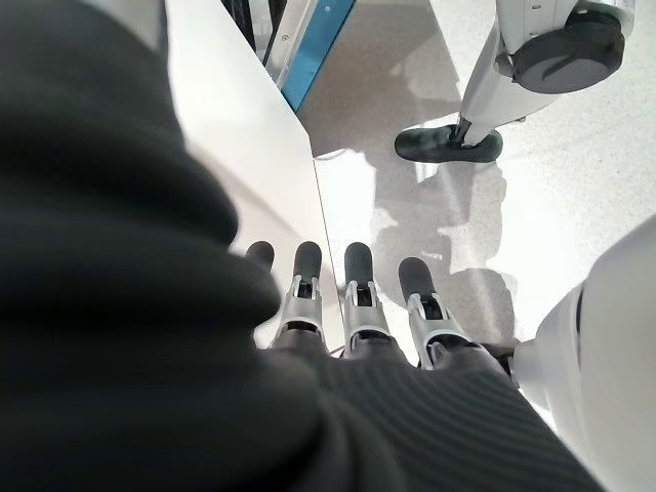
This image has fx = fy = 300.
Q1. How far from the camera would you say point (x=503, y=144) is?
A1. 20.1 inches.

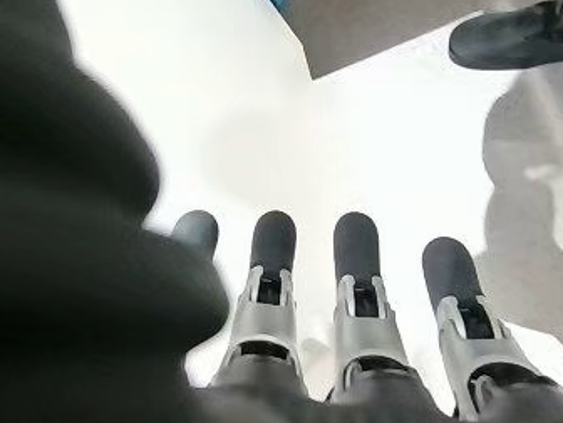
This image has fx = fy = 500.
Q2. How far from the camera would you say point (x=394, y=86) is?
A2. 21.9 inches.

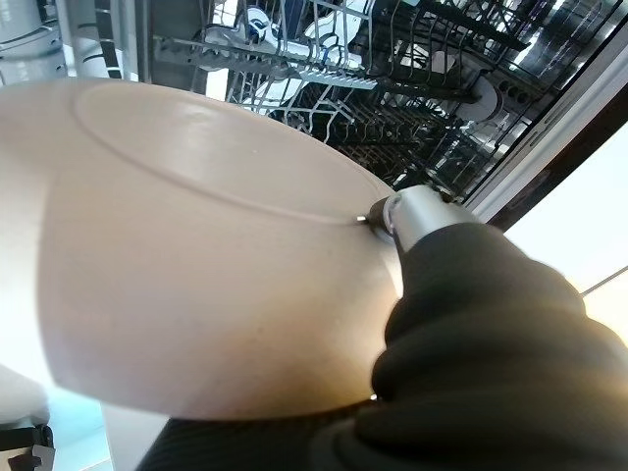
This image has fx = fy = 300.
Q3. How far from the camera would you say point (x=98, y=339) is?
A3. 2.4 inches.

